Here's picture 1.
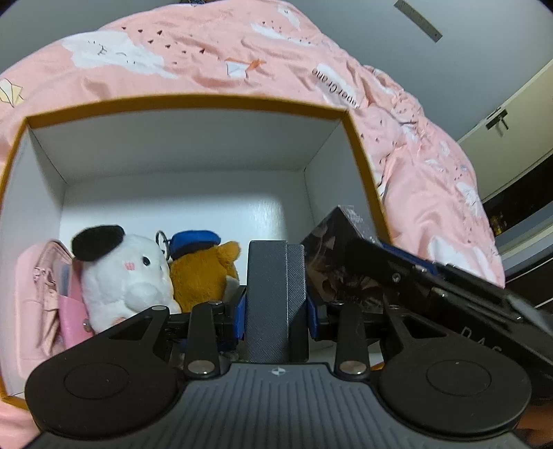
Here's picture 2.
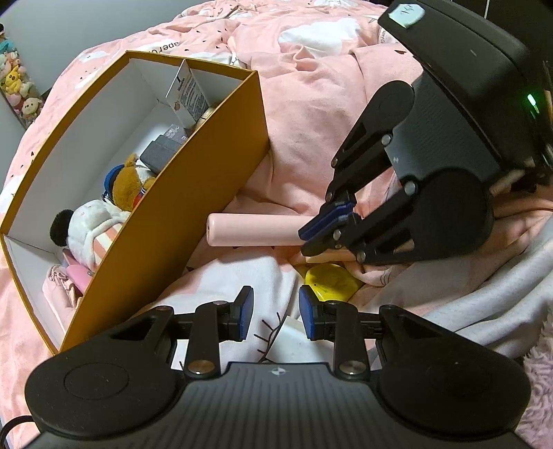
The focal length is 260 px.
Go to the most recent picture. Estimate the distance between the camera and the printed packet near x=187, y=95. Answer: 9.0in
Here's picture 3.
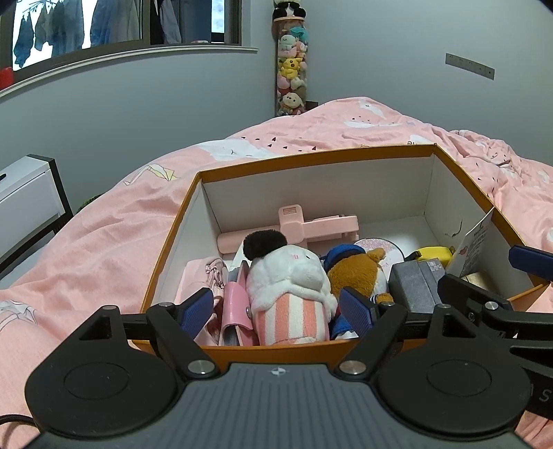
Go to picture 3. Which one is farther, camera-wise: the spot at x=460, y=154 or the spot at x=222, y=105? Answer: The spot at x=222, y=105
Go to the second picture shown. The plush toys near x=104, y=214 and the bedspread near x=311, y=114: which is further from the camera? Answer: The bedspread
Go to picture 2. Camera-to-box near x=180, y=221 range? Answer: 8.5in
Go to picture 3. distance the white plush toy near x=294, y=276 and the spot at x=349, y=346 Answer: 3.5in
